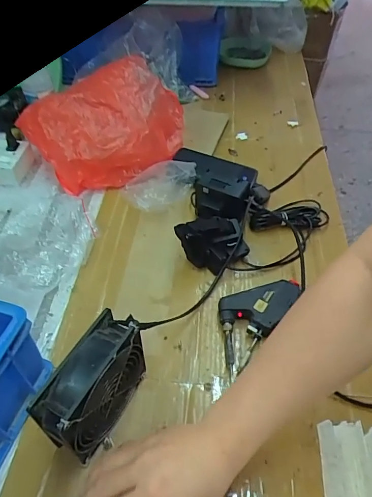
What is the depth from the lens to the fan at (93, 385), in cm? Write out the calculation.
Opposite edges: (135, 321), (51, 440)
Actual size across the view ≈ 15.3 cm
Size in the image = √((135 − 51)² + (440 − 321)²) = 146 px
Focal length ≈ 390 px
Depth = focal length × actual size / size in the image = 390 × 15.3 / 146 = 40.9 cm
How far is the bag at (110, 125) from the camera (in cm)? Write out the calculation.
Opposite edges: (46, 161), (169, 90)
Actual size across the view ≈ 26.7 cm
Size in the image = √((169 − 46)² + (161 − 90)²) = 142 px
Depth = focal length × actual size / size in the image = 390 × 26.7 / 142 = 73.3 cm
